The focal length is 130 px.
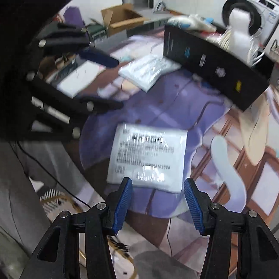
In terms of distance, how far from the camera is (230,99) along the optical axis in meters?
0.16

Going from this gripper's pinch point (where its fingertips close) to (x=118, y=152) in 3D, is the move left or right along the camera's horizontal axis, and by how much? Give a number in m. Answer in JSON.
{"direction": "left", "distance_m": 0.044}

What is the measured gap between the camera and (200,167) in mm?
136

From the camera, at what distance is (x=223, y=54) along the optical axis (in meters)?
0.12

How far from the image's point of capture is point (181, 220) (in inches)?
4.63

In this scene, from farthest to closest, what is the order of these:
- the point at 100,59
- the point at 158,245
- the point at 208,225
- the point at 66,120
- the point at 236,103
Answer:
the point at 236,103 → the point at 100,59 → the point at 158,245 → the point at 66,120 → the point at 208,225

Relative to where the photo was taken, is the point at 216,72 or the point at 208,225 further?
the point at 216,72

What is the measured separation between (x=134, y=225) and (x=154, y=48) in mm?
305

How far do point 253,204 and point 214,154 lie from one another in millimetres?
94

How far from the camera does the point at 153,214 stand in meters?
0.12

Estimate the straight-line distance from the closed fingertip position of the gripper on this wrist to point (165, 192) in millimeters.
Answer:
15

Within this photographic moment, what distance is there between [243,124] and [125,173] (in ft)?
0.58

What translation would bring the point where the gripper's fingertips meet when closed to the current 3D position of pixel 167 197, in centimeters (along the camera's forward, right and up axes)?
(0.4, 1.0, -1.6)

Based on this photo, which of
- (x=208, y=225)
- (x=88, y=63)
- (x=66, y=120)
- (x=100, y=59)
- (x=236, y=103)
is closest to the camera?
(x=208, y=225)

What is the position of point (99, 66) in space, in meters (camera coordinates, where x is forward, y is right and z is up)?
(0.222, -0.082, 0.144)

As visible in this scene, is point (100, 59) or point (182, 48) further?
point (182, 48)

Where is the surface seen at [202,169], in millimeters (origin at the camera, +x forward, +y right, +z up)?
(134, 71, -34)

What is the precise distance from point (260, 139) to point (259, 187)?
7.4 cm

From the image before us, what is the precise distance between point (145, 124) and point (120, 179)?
71 millimetres

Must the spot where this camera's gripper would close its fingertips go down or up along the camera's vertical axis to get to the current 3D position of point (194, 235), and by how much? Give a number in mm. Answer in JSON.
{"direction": "down", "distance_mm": 62}

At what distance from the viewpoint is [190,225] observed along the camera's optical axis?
0.11 metres

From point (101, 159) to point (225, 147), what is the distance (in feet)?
0.51

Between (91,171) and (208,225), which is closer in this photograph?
(208,225)

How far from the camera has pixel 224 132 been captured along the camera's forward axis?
147 millimetres

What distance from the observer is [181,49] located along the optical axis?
0.17 m

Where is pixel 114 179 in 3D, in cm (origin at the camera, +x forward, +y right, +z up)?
(14.1, -2.9, -4.3)

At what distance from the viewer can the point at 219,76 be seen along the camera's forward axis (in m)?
0.15
